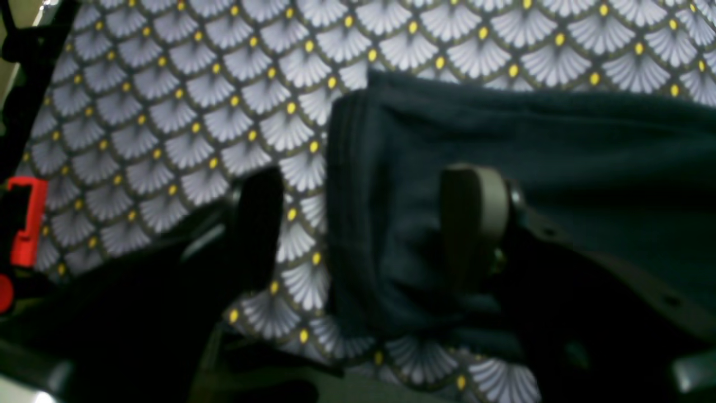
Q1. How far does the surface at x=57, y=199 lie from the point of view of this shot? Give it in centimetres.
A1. roughly 19.1 centimetres

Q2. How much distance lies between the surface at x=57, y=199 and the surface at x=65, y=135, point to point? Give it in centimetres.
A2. roughly 4.4 centimetres

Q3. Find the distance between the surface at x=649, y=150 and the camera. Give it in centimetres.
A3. roughly 14.0 centimetres

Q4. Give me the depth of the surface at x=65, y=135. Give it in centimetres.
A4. roughly 19.9 centimetres

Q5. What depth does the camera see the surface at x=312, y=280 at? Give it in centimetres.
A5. roughly 15.9 centimetres

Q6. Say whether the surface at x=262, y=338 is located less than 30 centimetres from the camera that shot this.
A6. yes

